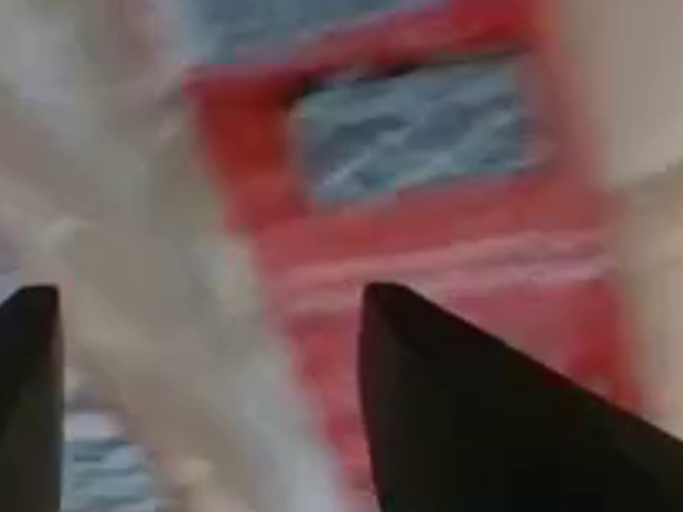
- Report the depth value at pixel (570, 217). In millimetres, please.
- About 131 millimetres.
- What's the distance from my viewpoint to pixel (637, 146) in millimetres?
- About 129 millimetres.
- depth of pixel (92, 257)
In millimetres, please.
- About 136 millimetres.
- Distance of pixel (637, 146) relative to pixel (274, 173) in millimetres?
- About 40 millimetres.
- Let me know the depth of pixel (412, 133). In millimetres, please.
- About 122 millimetres.
